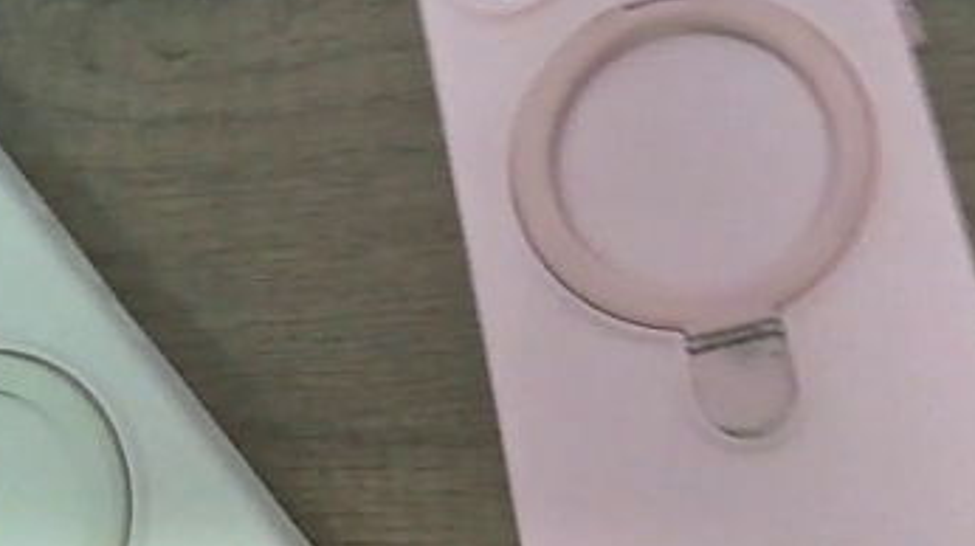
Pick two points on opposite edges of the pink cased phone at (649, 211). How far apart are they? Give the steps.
Physical size ≈ 7.5 cm
Opposite edges: (469, 255), (937, 141)
Apparent size = √((937 − 469)² + (255 − 141)²) = 482 px
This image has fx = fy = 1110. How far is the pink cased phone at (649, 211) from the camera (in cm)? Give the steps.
Depth = focal length × physical size / apparent size = 1110 × 7.5 / 482 = 17.3 cm
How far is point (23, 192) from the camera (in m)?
0.187
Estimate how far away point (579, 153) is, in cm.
17.4
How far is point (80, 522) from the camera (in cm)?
17.2
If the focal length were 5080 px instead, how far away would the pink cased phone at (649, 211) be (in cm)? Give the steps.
Depth = focal length × physical size / apparent size = 5080 × 7.5 / 482 = 79.0 cm
